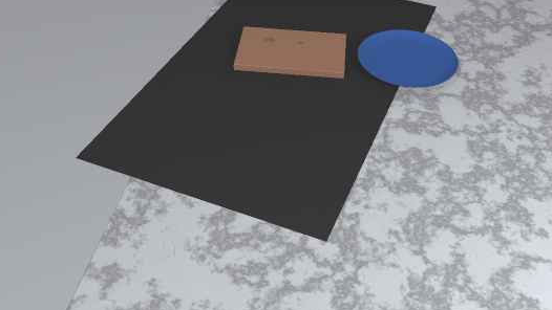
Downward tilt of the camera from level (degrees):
43
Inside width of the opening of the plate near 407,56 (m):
0.17
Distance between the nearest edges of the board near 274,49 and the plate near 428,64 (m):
0.02
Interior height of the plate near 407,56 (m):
0.01
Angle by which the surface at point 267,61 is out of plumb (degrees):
89
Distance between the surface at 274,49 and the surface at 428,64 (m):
0.28
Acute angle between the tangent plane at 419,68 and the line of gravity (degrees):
90
